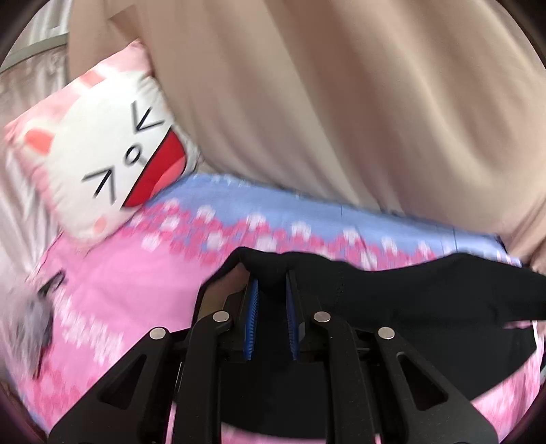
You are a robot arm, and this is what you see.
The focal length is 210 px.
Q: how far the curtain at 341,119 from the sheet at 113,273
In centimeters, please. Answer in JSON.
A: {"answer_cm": 45.2}
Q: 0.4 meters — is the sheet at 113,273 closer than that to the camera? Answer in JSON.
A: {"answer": true}
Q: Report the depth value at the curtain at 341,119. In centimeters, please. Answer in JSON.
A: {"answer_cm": 28.1}
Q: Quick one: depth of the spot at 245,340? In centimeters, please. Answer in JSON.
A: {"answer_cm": 6.6}
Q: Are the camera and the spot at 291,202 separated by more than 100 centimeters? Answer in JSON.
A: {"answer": false}
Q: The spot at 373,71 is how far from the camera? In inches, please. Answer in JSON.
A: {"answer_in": 7.5}
